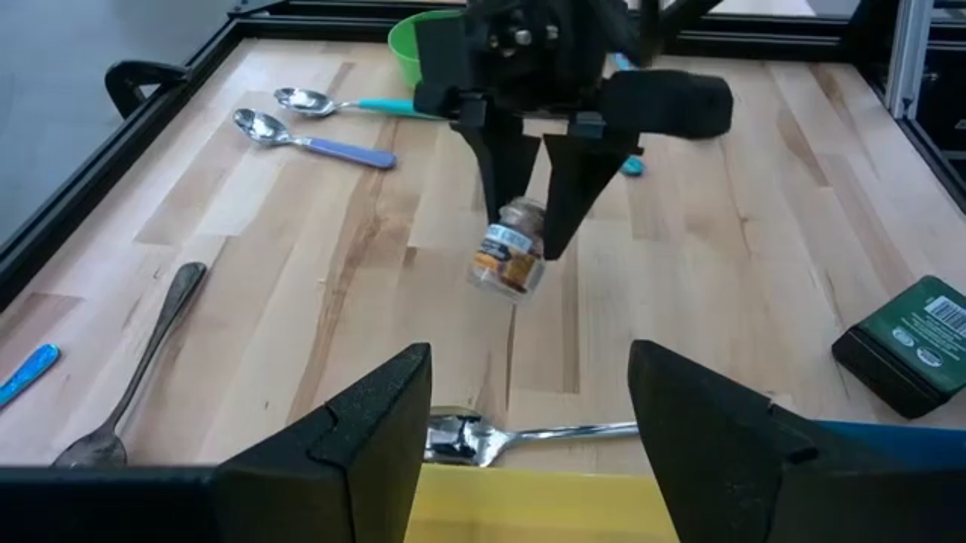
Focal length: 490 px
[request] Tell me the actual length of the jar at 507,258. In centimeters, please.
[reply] 5.6
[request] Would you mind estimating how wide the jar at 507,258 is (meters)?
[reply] 0.034
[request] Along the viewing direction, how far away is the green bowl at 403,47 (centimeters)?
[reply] 51.4
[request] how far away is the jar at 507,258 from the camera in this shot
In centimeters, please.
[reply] 27.2
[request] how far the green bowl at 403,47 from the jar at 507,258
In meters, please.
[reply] 0.350
